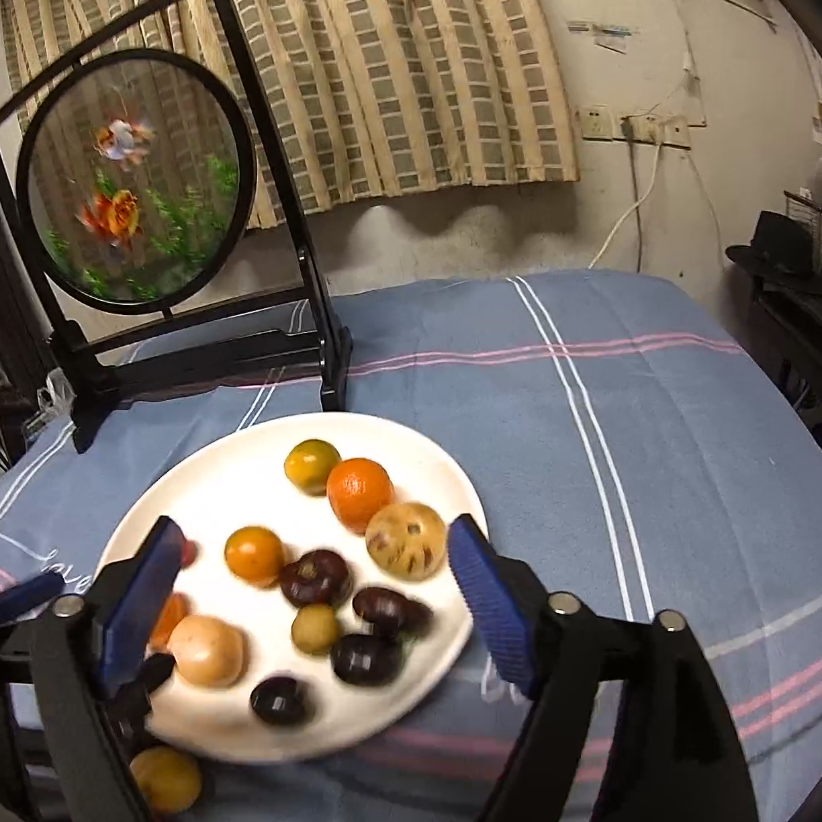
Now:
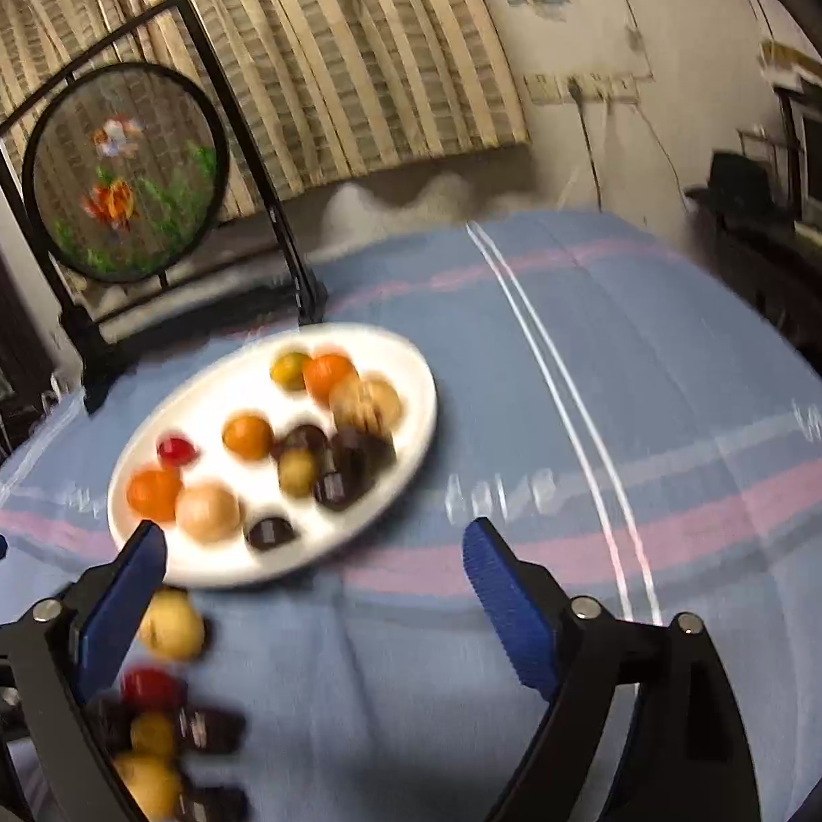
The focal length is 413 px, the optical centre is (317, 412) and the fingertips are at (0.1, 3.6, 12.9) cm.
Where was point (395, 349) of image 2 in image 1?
[439, 461]
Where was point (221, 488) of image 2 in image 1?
[223, 625]
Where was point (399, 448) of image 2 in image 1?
[439, 609]
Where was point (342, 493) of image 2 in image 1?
[367, 667]
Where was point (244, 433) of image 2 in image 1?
[251, 555]
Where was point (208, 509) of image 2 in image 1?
[207, 650]
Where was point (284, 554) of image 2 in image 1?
[294, 736]
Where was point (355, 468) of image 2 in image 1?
[385, 640]
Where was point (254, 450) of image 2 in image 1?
[262, 574]
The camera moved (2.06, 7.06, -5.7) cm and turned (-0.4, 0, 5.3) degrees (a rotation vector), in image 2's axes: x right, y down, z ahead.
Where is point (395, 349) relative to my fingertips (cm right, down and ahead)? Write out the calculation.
Same point in image 1: (439, 461)
Lens distortion: small
With the camera's turn undone = (439, 461) rotated by (0.4, 0, -5.3) degrees = (443, 447)
Shift in y = 447 − 349 = 98 px
Pixels from centre = 447 − 412 = 35 px
Depth = (focal length × move down − pixels from centre × move ahead) / shift = (413 × 7.06 − 35 × (-5.7)) / 98 = (2915.78 − (-199.5)) / 98 = 3115.28 / 98 = 31.8 cm
Right of the camera = (x − centre x) × depth / focal length = (395 − 317) × 31.8 / 413 = 6.0 cm
Down from the camera = (y − centre y) × depth / focal length = (349 − 412) × 31.8 / 413 = -4.9 cm
Offset = (right, down, depth) − fingertips = (6.0, -4.9, 31.8) − (0.1, 3.6, 12.9) = (5.9, -8.5, 18.9) cm
Would closing now pinch that exact spot? no
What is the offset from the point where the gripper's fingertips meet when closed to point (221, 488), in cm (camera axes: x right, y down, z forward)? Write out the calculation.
Same point in image 1: (223, 625)
Lens distortion: too large to triangulate
Estimated depth ≈ 25.3 cm
Right of the camera ≈ -6.1 cm
Down from the camera ≈ 4.8 cm
Offset = (right, down, depth) − fingertips = (-6.1, 4.8, 25.3) − (0.1, 3.6, 12.9) = (-6.2, 1.2, 12.4) cm
Would closing now pinch that exact spot? no
